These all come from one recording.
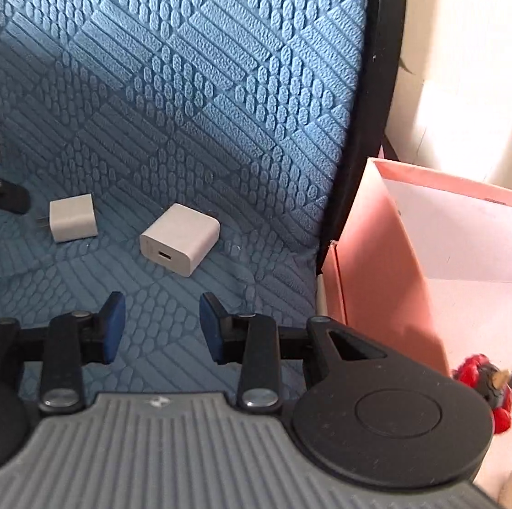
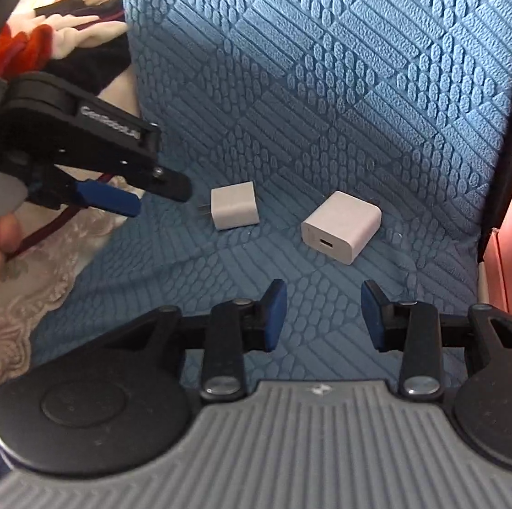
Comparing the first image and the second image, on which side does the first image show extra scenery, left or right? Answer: Right.
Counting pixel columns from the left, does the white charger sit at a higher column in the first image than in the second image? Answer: No.
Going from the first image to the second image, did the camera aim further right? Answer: No.
